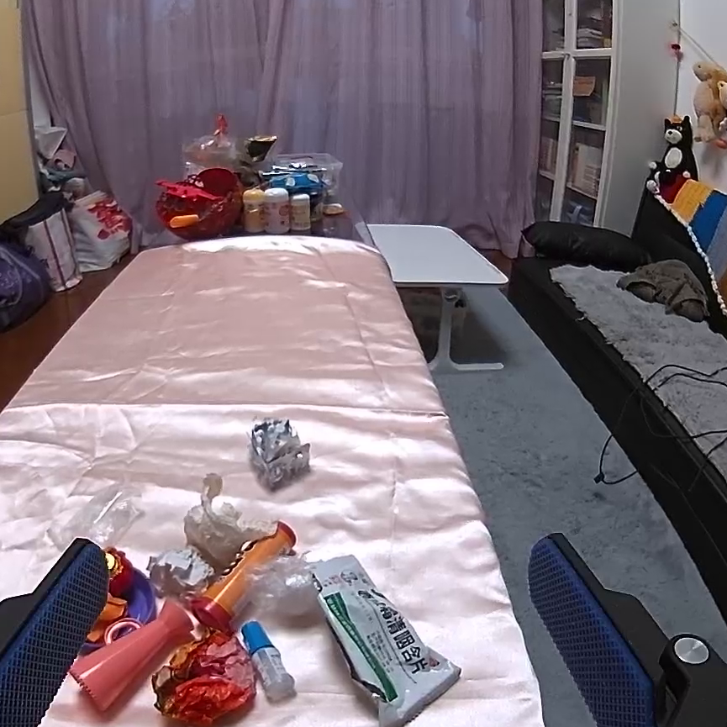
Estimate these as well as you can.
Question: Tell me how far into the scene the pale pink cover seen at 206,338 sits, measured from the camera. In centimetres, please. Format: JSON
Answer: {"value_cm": 70.9}

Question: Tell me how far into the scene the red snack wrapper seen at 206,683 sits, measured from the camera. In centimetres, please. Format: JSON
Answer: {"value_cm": 26.7}

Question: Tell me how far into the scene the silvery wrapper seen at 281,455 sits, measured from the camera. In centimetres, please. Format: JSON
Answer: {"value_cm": 45.9}

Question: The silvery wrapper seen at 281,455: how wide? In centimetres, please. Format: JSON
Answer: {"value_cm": 4.8}

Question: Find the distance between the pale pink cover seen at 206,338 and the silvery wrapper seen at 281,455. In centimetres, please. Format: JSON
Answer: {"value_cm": 31.0}

